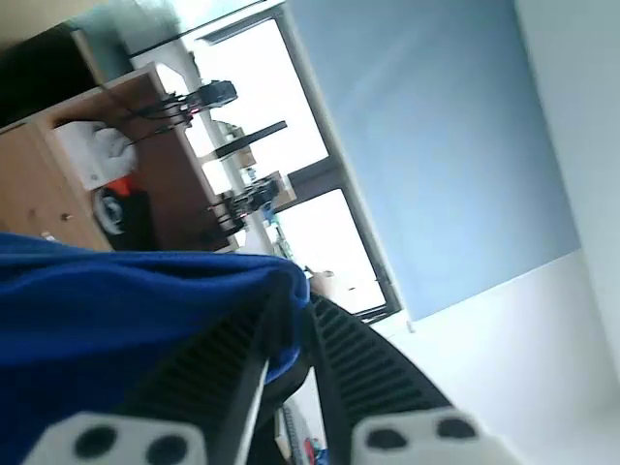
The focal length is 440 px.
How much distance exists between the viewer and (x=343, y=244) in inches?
105.82

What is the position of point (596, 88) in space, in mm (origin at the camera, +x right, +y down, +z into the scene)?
(1188, -618, 1873)

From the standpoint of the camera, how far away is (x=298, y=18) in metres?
2.34

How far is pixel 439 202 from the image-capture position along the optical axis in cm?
245.0

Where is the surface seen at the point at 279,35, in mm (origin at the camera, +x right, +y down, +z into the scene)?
(-223, -1118, 2481)

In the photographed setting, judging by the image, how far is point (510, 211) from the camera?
243.6 cm

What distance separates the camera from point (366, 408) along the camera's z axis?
86 mm

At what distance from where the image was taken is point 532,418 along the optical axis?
2.69 metres

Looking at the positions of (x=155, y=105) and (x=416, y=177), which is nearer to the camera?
(x=155, y=105)

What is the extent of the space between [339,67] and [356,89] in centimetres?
14.7

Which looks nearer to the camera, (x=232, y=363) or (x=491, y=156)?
(x=232, y=363)

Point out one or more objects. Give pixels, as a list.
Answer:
- blue shirt (117, 321)

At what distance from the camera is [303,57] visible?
2373 millimetres

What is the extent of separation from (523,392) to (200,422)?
303.5 cm

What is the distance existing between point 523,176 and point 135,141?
6.423 ft

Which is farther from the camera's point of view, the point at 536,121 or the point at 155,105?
the point at 536,121

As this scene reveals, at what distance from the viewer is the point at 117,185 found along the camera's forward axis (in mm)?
1616

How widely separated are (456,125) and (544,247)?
0.85 metres
